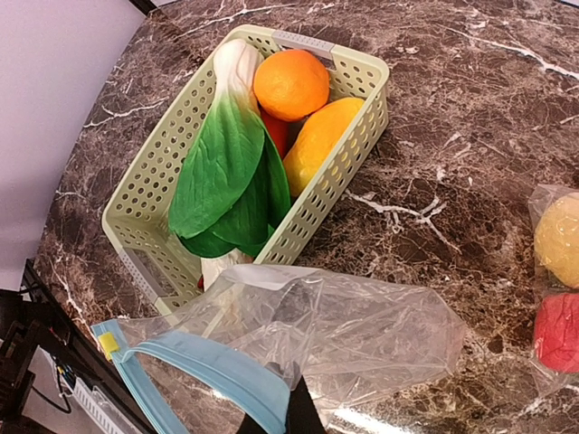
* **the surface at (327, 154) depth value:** 264 millimeters
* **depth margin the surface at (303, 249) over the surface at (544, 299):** 124 millimeters
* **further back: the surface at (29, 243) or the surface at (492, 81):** the surface at (29, 243)
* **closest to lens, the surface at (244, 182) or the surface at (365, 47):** the surface at (244, 182)
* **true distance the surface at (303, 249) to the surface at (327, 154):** 99 millimeters
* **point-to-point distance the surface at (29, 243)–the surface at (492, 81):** 905 millimeters
